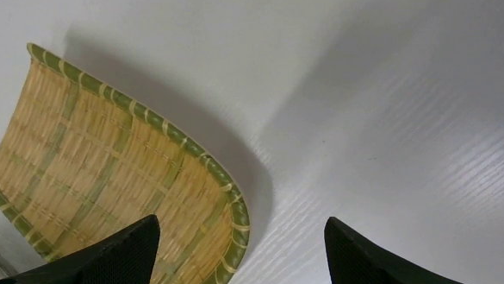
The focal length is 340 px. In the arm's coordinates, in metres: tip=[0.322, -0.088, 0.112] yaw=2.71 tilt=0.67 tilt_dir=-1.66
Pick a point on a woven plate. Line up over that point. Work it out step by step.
Woven plate: pixel (88, 162)
Spot straight below the gripper: (283, 173)
Offset right in the image ≈ -0.149 m
Offset up in the image ≈ 0.004 m
Image right, in the arm's axes = (cos(yaw), sin(yaw)) = (cos(2.71), sin(2.71)) = (-0.908, 0.418)
Image up, in the arm's axes = (-sin(yaw), cos(yaw)) = (-0.418, -0.908)
Move = offset right × image right + offset up × image up = -0.149 × (-0.908, 0.418) + 0.004 × (-0.418, -0.908) = (0.134, -0.066) m
Goal = tip + move = (0.322, -0.088) + (0.134, -0.066) = (0.456, -0.154) m
Length of the move = √(0.134² + (-0.066)²) = 0.149 m
Lined up before moving (within 0.02 m)? 0.149 ≥ 0.02, so no
